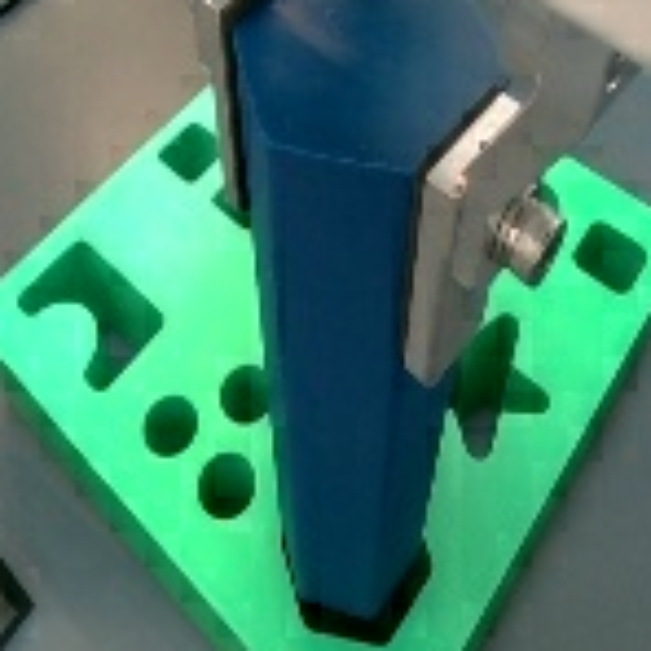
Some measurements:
Need depth of pixel 631,490 from the camera.
(A) 31 cm (B) 7 cm (C) 67 cm (D) 14 cm
A
Tell me how far into the scene pixel 424,164 sits, measured from the camera.
(A) 6 cm (B) 12 cm
B
Can you tell if pixel 19,578 is more than 58 cm away from the camera?
(A) Yes (B) No
B
Less than 20 cm between the lens and pixel 428,336?
(A) Yes (B) No
A
How far is pixel 428,336 to pixel 292,402?
(A) 6 cm (B) 4 cm
B
Assess if pixel 292,402 is at a larger distance from the camera than pixel 318,508.
(A) No (B) Yes
A
Tell me the distance between the camera and pixel 208,464.
(A) 37 cm (B) 13 cm (C) 26 cm (D) 19 cm
C
